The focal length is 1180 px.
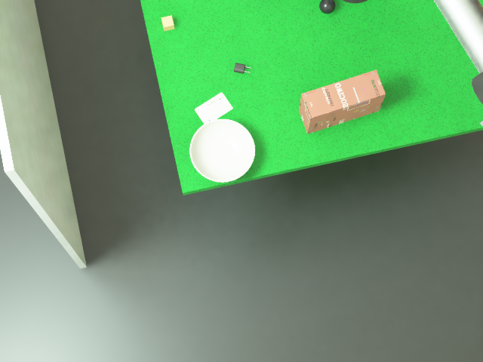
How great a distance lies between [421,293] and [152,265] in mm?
826

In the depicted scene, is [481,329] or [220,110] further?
[481,329]

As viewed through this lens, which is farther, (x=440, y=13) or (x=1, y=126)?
(x=440, y=13)

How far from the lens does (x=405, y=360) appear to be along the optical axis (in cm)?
355.8

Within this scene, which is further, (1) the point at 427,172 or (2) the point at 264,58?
(1) the point at 427,172

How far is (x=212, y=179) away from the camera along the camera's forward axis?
2.973 metres

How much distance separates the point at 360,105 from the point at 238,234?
836 millimetres

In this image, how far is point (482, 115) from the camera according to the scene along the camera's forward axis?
10.078 ft

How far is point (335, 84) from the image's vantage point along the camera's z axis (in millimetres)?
2942

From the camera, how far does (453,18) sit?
2.605 m

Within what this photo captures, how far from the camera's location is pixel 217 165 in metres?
3.034

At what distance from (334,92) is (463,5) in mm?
460

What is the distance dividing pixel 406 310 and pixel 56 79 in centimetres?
131.7

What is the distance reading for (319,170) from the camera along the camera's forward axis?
3.699 meters

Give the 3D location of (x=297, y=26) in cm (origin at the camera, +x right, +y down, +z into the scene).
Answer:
(14.9, -40.9, 313.0)

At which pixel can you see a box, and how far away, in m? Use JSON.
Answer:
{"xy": [341, 102], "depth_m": 2.931}

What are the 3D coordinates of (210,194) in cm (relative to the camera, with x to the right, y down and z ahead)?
(-9.5, 4.3, 367.9)

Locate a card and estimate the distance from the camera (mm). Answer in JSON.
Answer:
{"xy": [213, 108], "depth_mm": 3074}

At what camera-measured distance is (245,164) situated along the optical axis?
3.018 m
